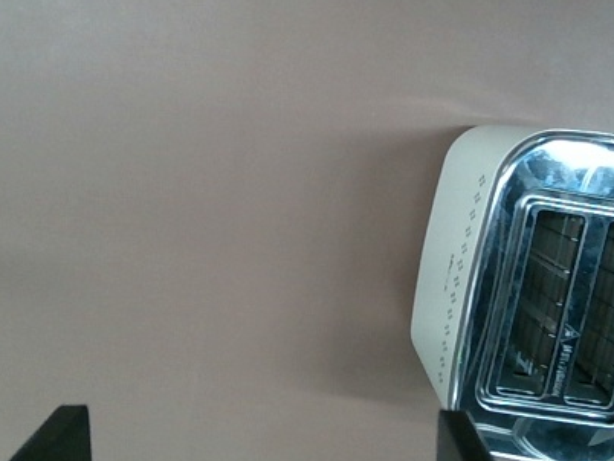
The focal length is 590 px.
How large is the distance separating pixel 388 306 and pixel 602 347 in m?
0.213

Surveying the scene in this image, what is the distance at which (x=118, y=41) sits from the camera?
0.552 metres

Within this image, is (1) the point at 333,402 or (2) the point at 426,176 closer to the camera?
(2) the point at 426,176

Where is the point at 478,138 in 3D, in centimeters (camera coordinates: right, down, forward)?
(14.6, -7.9, 50.0)

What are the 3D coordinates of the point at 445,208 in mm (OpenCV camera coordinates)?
(123, -20, 525)

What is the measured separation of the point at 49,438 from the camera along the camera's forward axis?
131 mm

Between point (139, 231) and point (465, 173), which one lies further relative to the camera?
point (139, 231)

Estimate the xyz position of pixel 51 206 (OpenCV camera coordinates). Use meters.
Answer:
(-0.253, -0.024, 0.582)

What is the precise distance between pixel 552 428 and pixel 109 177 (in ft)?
1.462

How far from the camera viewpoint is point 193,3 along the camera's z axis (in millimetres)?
546

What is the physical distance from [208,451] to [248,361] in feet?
0.364

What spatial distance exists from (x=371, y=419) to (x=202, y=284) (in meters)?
0.228

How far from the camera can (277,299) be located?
60.4 cm

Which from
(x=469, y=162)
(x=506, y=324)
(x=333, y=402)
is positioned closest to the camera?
(x=506, y=324)

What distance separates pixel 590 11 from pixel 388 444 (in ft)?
1.582

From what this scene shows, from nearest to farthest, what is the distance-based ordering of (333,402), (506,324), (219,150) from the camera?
(506,324)
(219,150)
(333,402)

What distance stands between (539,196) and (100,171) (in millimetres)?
403

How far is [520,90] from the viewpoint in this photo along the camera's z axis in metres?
0.566

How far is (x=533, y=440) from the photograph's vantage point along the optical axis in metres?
0.441

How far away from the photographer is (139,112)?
565mm

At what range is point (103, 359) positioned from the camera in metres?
0.615

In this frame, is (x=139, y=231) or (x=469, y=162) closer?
(x=469, y=162)

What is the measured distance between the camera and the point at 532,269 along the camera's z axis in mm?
462
